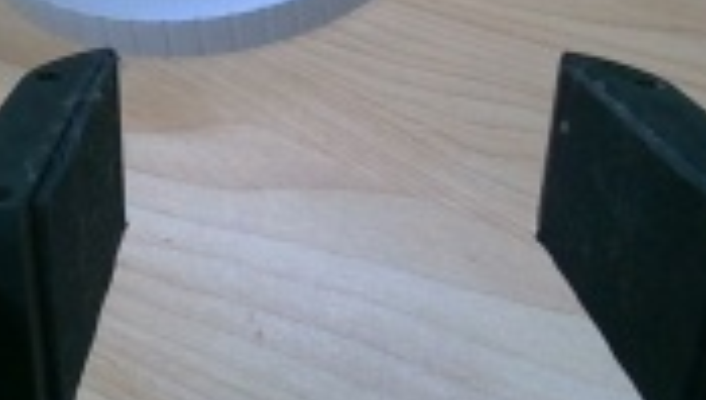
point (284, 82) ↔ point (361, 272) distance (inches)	2.6
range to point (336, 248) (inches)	9.0
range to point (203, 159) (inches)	9.6
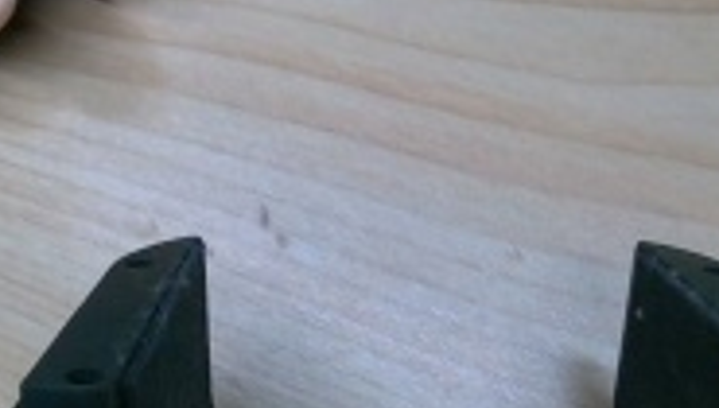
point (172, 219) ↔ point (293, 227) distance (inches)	0.7
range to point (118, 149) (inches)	5.1
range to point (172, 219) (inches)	4.9
